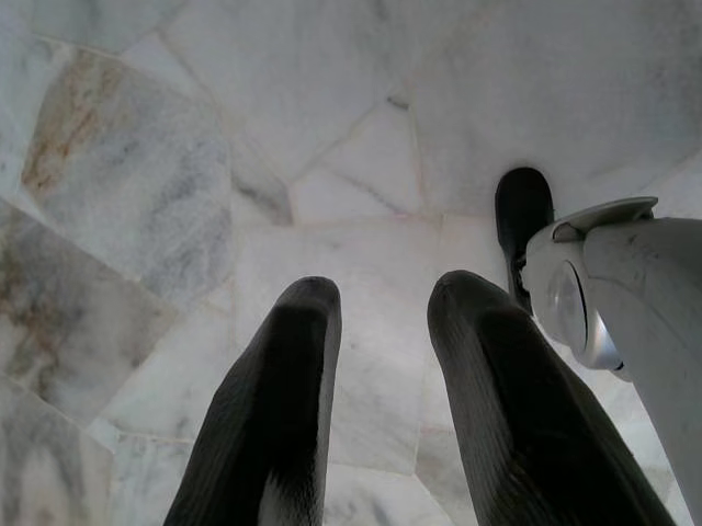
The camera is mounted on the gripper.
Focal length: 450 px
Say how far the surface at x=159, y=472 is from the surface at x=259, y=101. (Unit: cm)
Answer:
about 69.1 centimetres
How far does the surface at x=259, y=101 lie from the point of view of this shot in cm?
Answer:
about 66.8 centimetres
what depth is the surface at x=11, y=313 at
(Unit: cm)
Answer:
about 84.7 centimetres
